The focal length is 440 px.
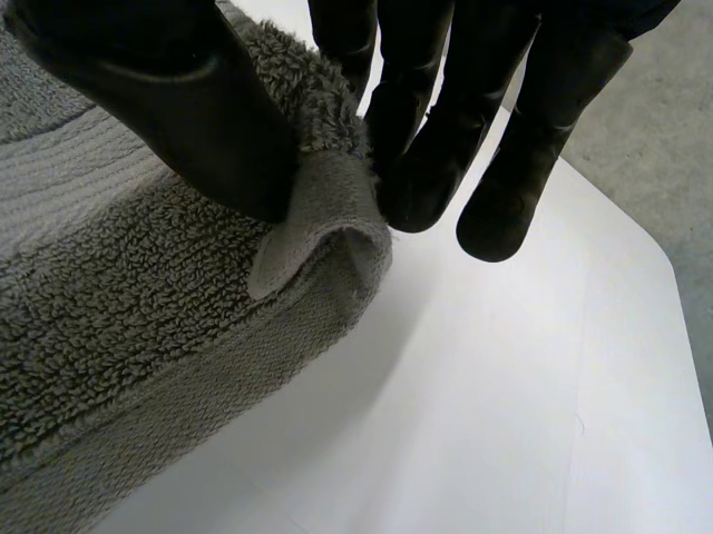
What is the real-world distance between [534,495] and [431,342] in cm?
8.3

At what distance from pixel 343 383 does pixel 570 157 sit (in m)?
0.499

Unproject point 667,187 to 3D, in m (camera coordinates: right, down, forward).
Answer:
(0.377, -0.091, 0.519)

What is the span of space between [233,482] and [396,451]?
0.219 ft

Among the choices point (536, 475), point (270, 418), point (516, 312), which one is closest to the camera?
point (270, 418)

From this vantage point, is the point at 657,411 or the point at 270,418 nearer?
the point at 270,418

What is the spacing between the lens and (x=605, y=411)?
26.6 cm

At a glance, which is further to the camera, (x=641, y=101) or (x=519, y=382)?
(x=641, y=101)

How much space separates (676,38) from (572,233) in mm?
251

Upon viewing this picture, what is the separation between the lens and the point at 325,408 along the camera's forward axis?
167mm

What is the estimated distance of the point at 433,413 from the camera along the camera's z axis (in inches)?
7.59

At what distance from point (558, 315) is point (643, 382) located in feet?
0.287

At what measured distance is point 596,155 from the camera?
0.537m

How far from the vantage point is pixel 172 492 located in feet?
0.404

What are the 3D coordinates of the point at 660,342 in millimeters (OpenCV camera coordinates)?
(265, 68, 375)

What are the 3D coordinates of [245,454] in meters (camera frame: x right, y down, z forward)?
(-0.034, 0.062, 0.141)

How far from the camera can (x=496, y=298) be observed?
27.0 cm

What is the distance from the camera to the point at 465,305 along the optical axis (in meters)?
0.250

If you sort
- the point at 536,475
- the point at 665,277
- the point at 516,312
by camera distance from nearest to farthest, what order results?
1. the point at 536,475
2. the point at 516,312
3. the point at 665,277

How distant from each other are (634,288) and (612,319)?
0.092 meters

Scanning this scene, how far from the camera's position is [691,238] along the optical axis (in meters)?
0.534

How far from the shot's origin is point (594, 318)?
32.8cm

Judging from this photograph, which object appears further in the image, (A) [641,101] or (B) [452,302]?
(A) [641,101]
